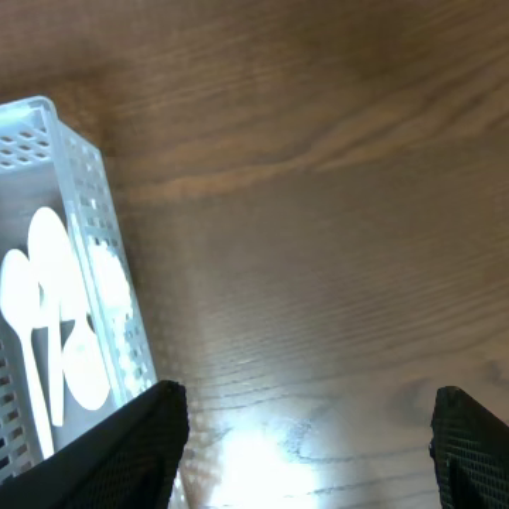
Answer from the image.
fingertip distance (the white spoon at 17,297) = 336 millimeters
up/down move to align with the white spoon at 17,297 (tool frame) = down 105 millimeters
